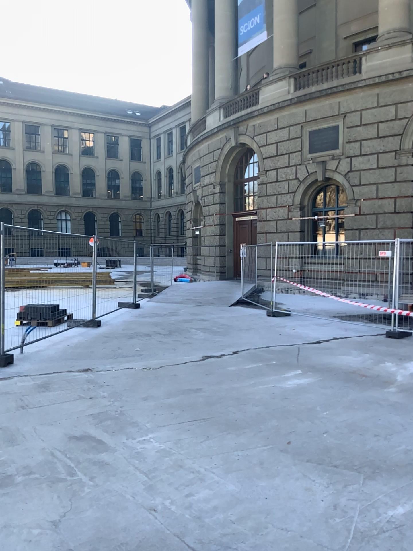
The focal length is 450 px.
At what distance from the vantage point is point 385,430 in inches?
157

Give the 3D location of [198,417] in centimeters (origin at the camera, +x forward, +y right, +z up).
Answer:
(428, -7, -141)

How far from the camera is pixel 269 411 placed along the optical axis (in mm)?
4492

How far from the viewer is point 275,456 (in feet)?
11.4

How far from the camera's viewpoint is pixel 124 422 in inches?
163

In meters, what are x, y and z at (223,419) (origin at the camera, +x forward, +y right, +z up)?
(4.24, 0.17, -1.41)

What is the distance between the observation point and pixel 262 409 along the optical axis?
14.9 feet

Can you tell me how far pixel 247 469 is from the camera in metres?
3.27

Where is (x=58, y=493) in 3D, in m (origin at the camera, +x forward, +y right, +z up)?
(2.90, -0.95, -1.44)

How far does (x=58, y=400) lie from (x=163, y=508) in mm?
2297

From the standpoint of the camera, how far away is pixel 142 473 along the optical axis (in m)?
3.17

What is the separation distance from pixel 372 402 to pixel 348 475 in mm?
1685

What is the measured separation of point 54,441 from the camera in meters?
3.68

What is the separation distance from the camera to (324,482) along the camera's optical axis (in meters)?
3.11
